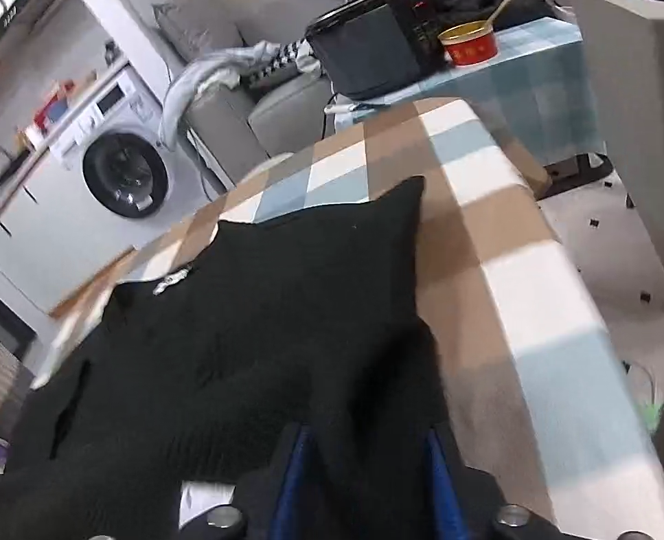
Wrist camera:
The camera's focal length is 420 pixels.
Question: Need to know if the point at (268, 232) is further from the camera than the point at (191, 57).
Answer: no

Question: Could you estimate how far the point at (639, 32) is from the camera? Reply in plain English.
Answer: The z-distance from the camera to the point at (639, 32) is 0.338 m.

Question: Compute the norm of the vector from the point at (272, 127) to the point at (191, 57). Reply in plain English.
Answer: The distance from the point at (272, 127) to the point at (191, 57) is 0.667 m.

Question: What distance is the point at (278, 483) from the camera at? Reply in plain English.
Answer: From the viewpoint of this photo, the point at (278, 483) is 0.088 m away.

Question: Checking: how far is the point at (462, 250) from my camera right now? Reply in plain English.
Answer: The photo places the point at (462, 250) at a depth of 0.246 m.

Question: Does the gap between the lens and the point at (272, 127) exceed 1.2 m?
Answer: yes

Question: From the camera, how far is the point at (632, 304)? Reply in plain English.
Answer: In camera coordinates, the point at (632, 304) has a depth of 0.609 m.

